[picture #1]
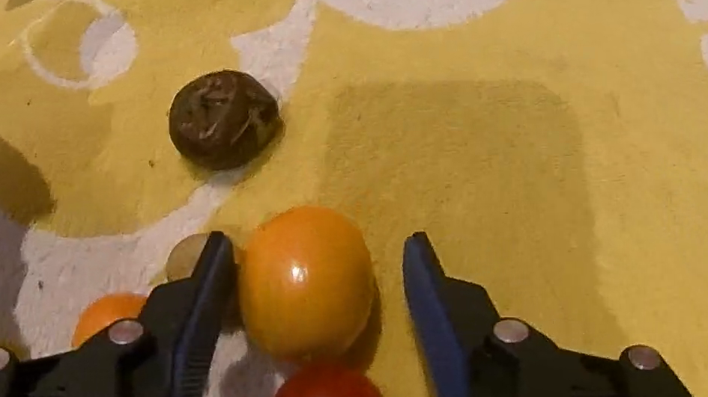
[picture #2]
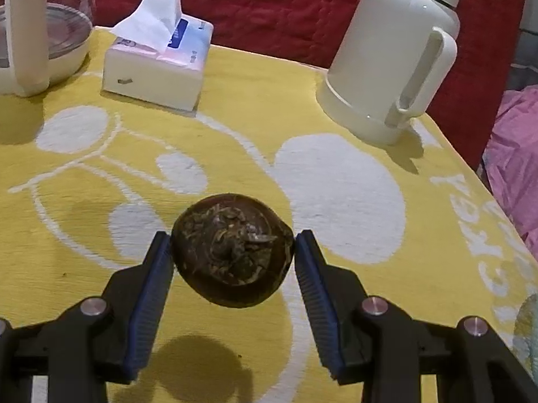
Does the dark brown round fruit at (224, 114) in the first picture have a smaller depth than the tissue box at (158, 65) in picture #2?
yes
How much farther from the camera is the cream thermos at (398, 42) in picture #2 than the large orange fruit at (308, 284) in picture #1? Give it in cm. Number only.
21.5
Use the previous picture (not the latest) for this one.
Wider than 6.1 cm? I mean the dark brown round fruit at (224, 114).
no
